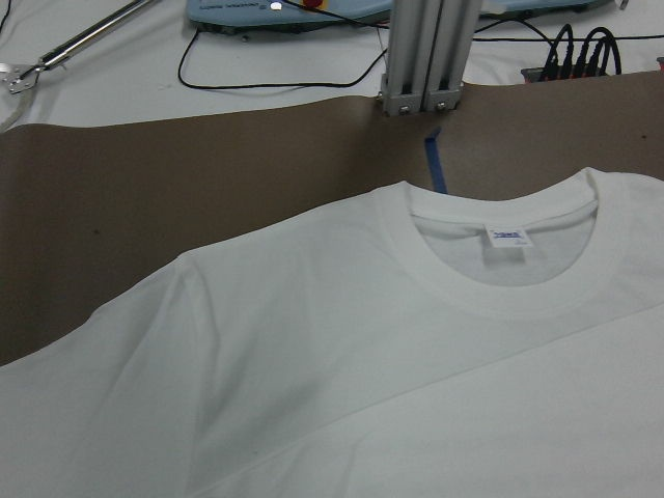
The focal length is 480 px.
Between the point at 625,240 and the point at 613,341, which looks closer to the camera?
the point at 613,341

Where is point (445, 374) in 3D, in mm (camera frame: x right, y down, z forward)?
(73, 83, 313)

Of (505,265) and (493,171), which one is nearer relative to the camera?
(505,265)

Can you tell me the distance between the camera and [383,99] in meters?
0.425

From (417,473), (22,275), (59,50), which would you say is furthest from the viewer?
(59,50)

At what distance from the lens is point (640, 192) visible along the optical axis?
0.380 m

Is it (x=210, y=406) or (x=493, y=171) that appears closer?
(x=210, y=406)

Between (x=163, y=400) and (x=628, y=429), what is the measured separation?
0.292 meters

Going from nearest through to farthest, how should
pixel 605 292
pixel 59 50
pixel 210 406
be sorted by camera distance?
pixel 210 406 → pixel 605 292 → pixel 59 50

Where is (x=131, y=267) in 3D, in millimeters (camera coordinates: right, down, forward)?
(-153, 15, 364)

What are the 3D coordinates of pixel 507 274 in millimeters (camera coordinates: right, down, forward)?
(127, 20, 350)

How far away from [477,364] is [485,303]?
0.150 feet

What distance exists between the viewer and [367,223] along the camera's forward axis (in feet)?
1.230

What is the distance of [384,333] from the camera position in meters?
0.329

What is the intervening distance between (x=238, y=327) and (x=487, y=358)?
17.0 centimetres

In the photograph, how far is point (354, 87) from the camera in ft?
1.998

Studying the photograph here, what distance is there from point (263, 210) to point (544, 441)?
0.838 feet

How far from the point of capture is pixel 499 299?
0.340m

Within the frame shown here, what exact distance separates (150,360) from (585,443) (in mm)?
282

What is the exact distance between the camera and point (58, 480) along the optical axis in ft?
0.948

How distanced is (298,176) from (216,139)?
87mm

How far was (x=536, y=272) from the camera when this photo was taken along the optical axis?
35.0 centimetres

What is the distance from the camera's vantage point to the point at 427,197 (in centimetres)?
38.5
